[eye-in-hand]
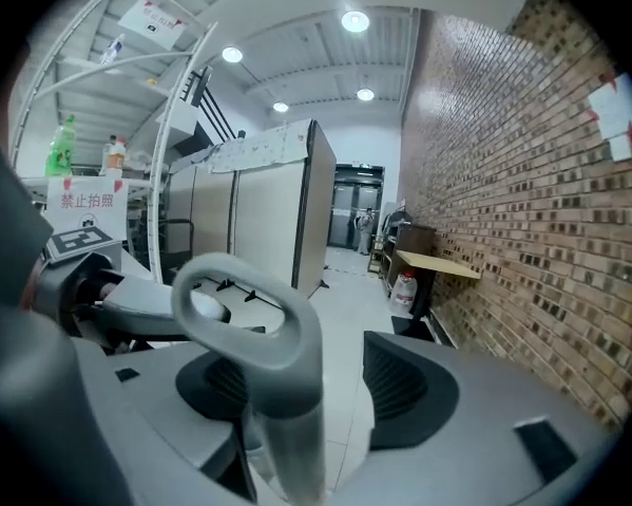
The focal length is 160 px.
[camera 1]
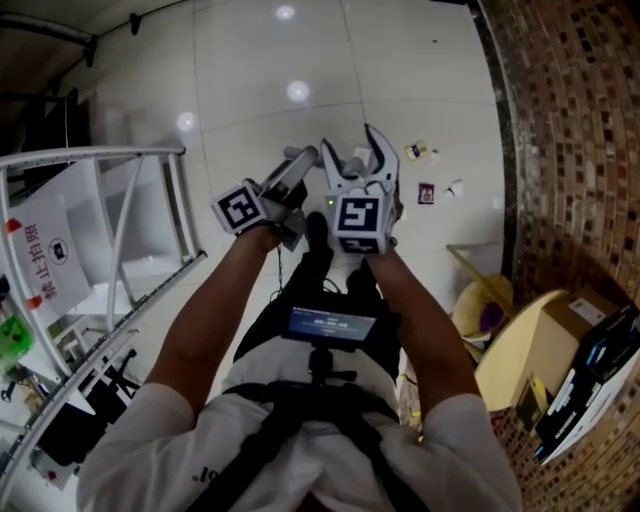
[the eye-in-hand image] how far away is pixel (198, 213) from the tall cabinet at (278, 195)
approximately 4.4 feet

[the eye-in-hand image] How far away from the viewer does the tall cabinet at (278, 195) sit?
approximately 4.4 feet

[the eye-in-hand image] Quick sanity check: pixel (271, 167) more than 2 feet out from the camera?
yes

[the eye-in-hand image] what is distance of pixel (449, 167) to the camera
approximately 4.8 feet

